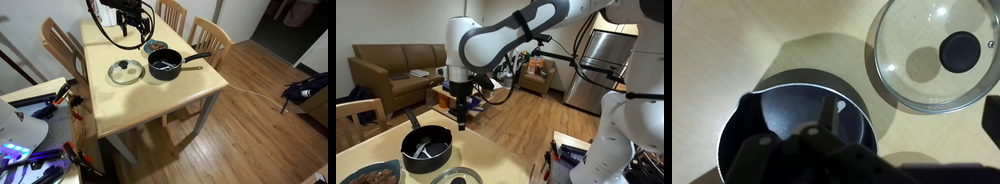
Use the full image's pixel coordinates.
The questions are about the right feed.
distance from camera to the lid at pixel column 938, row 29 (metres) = 0.418
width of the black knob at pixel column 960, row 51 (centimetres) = 5.4
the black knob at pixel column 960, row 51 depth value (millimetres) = 350
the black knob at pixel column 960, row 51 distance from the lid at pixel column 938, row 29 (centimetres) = 8.0
